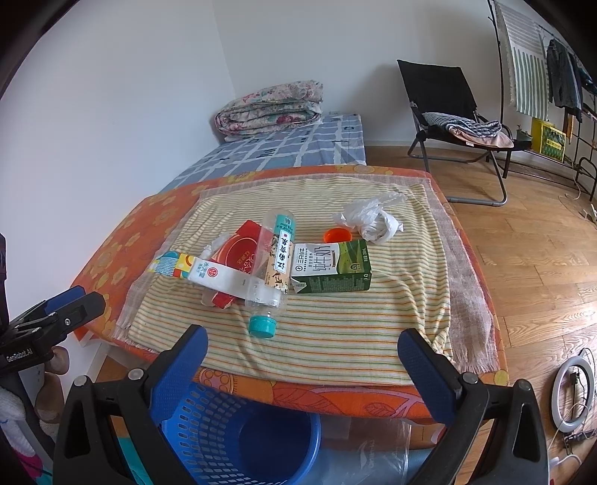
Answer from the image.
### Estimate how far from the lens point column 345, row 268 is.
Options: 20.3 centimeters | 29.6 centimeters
29.6 centimeters

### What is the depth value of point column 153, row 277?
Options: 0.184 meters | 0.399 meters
0.399 meters

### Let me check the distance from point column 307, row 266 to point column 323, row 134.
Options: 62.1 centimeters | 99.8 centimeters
99.8 centimeters

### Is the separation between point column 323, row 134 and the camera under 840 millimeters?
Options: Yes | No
No

